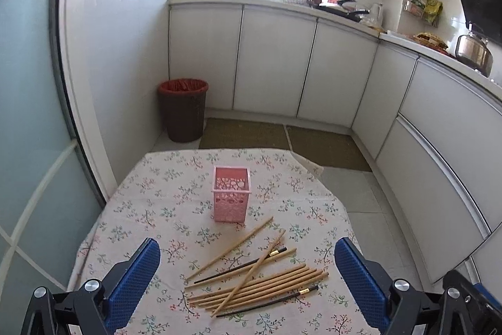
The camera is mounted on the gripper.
Query: Which is the narrower of the two in the real world, the pink lattice holder seen at (231, 181) or the round brown bin seen at (181, 96)? Return JSON.
Result: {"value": "pink lattice holder"}
Query: Vertically in the frame, which direction is the pink lattice holder seen at (231, 181) from the round brown bin seen at (181, 96): down or up? Return JSON.
Result: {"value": "down"}
Query: To get the wooden chopstick seen at (268, 219) over to the round brown bin seen at (181, 96), would it have to go right or left in the image? Return JSON.
Result: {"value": "left"}
Query: Would carrying the pink lattice holder seen at (231, 181) to the round brown bin seen at (181, 96) move it farther from the camera or closer to the camera? Return JSON.
Result: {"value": "farther"}
Query: which direction in depth does the round brown bin seen at (181, 96) travel to get to the wooden chopstick seen at (268, 219): farther from the camera or closer to it? Return JSON.
Result: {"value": "closer"}
Query: The round brown bin seen at (181, 96) stays where it is. Does the wooden chopstick seen at (268, 219) need to move up or down in the image to get there? Return JSON.
Result: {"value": "up"}
